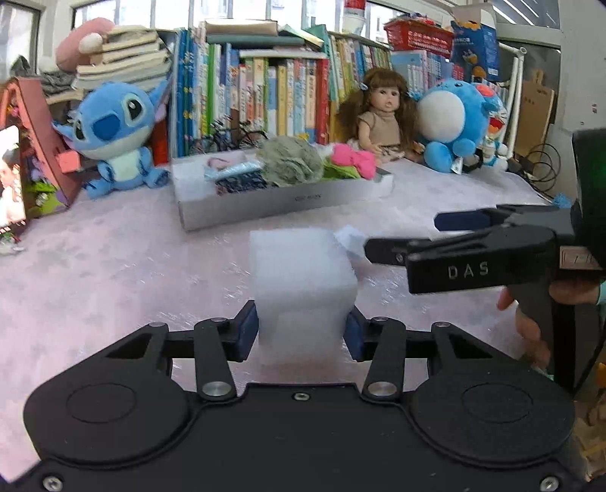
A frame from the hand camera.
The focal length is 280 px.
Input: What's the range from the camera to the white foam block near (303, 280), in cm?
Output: 12.0 centimeters.
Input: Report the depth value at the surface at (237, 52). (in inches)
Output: 19.5 inches.
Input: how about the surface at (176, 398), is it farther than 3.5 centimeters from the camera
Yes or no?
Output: Yes.
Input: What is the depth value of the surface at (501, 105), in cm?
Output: 50.9 centimeters.
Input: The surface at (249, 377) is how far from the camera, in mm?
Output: 150 millimeters.
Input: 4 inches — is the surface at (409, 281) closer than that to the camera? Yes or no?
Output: No.
